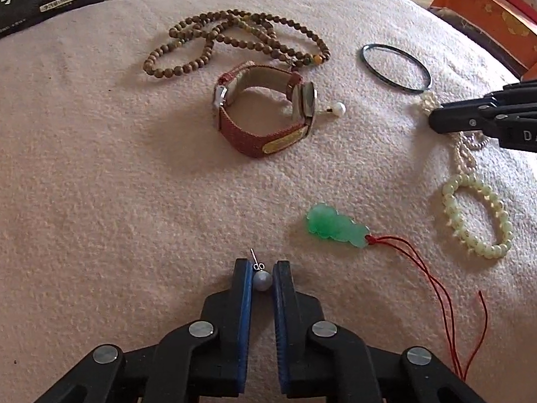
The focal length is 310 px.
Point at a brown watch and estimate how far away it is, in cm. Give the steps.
Location: (251, 75)
Endpoints: (213, 100), (312, 123)
Size in pixels = sqrt((312 - 213)^2 + (123 - 100)^2) = 102 px
True size: about 5.5 cm
Depth = focal length * true size / size in pixels = 310 * 5.5 / 102 = 16.7 cm
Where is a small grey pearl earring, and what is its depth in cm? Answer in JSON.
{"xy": [262, 280], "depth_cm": 12.1}
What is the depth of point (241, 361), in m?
0.07
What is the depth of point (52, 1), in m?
0.25
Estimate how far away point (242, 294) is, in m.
0.10
